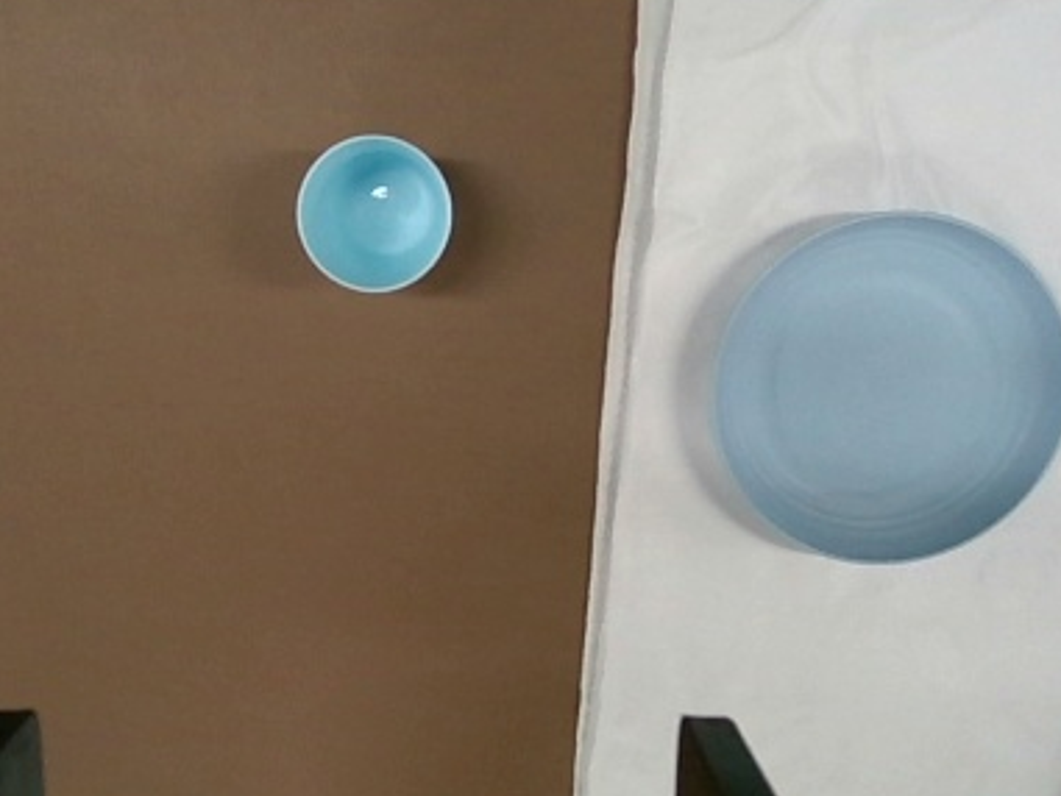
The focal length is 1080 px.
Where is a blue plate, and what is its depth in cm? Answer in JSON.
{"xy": [898, 360], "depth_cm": 60.8}
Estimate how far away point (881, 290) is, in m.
0.602
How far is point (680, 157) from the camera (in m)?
0.599
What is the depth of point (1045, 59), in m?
0.583
